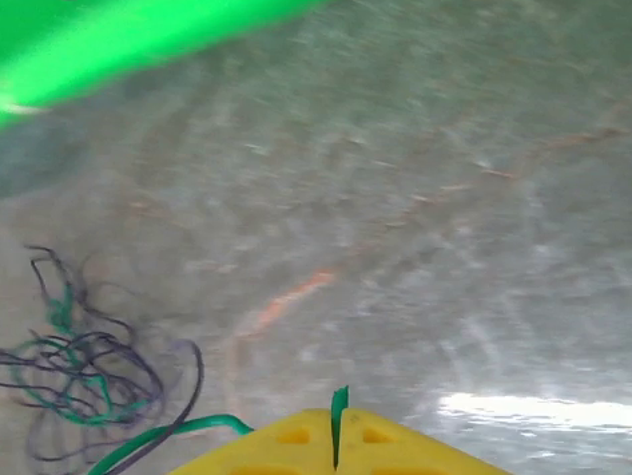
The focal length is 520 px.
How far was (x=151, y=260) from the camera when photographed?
11.27 inches

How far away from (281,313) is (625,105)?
0.153 m

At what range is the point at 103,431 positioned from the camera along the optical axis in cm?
36.0

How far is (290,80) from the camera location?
8.01 inches

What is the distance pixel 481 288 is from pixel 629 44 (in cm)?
8.1

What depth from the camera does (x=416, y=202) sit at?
0.582 feet

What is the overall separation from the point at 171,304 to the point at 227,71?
4.99 inches

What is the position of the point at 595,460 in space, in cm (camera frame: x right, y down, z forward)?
(8.5, 6.8, 15.3)

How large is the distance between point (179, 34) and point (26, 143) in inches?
12.41

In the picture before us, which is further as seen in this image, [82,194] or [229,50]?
[82,194]

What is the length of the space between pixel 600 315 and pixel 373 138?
0.092 m

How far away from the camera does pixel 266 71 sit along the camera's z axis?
0.690 feet

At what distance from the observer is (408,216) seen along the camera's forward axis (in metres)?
0.181

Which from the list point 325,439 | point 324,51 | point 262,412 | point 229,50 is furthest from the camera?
point 262,412

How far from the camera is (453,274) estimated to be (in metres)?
0.173

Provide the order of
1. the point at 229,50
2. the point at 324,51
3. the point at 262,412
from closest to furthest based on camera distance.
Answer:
the point at 324,51
the point at 229,50
the point at 262,412

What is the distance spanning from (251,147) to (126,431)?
0.221 metres

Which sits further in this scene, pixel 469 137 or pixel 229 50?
pixel 229 50

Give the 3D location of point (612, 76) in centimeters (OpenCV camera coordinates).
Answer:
(7.8, -4.2, 13.4)

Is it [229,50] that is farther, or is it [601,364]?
[229,50]

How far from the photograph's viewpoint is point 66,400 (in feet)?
1.281

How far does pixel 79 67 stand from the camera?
4.55 inches

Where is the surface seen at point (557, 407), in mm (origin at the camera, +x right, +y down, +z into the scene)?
(75, 53, 158)
